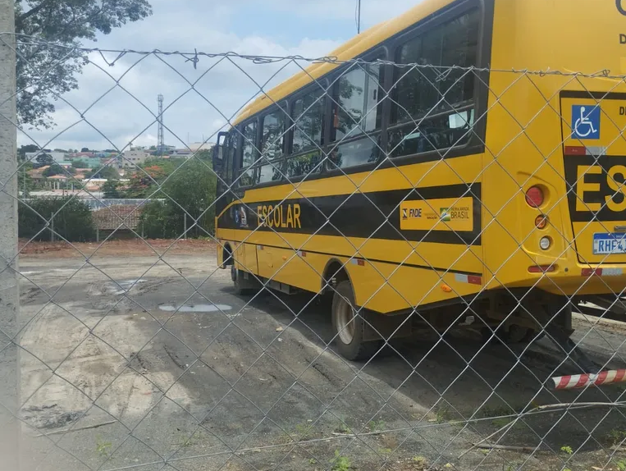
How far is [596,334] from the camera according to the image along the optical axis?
714 centimetres

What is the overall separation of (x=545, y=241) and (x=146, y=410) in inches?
128

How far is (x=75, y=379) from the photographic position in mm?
5757

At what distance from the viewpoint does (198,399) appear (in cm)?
526

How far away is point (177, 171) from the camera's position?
2416 millimetres

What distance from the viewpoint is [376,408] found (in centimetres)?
503

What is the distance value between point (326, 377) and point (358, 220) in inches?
60.3

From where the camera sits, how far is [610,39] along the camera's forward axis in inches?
164

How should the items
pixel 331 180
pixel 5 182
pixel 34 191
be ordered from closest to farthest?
pixel 5 182 < pixel 34 191 < pixel 331 180

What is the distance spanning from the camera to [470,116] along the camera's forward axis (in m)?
4.35

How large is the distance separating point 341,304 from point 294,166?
1.63 meters

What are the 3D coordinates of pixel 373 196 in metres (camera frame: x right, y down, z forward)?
(0.54, -0.35, 5.51)

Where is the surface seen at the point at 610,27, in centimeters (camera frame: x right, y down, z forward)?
(201, -141, 415)

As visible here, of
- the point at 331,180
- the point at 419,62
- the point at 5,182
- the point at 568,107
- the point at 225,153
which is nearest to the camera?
the point at 5,182

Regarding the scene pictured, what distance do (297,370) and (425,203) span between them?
2.37 metres

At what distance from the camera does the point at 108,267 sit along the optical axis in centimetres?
1043

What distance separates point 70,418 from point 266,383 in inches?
67.5

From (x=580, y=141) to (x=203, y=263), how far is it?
13.6 metres

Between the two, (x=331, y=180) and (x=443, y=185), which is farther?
(x=331, y=180)

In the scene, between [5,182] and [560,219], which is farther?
[560,219]

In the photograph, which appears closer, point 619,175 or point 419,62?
point 619,175

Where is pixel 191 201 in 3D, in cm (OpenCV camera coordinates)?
(-88, -25, 451)

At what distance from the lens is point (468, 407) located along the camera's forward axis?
16.7ft
